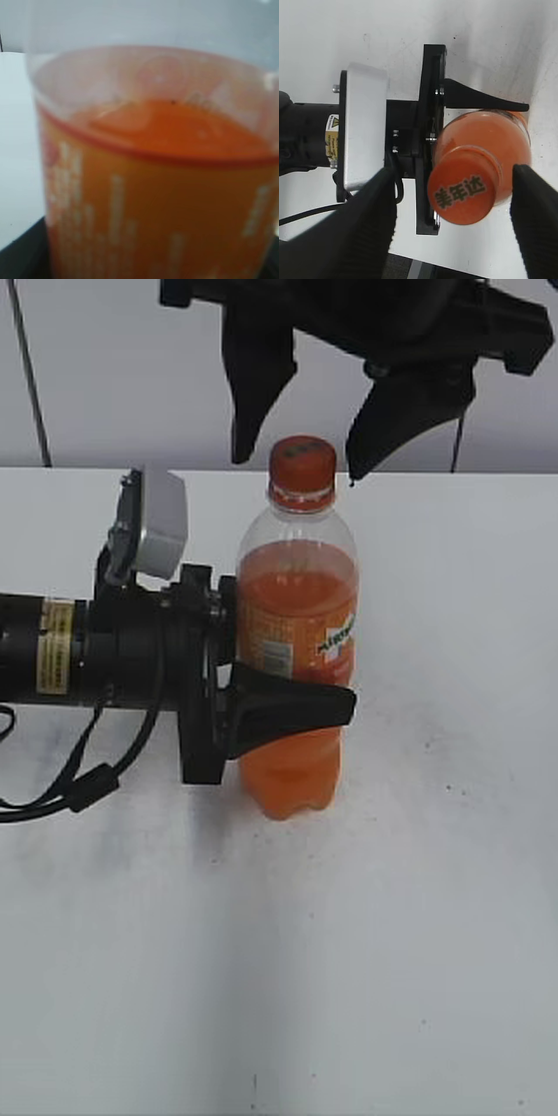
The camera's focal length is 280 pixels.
Input: For alignment with the cap @ 463,193, what lateral step should the arm take? In mm, please.
Output: 3 to the right
